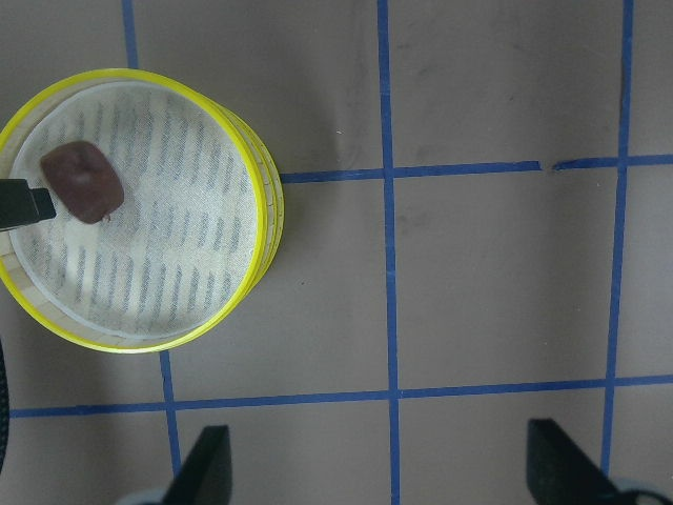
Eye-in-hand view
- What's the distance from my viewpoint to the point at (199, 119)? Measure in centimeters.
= 39.0
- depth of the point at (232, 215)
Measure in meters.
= 0.404
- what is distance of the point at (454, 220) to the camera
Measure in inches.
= 19.5
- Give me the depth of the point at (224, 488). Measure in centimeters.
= 13.7
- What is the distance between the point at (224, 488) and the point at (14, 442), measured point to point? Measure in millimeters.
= 536
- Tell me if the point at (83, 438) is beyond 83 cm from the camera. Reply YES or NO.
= NO.
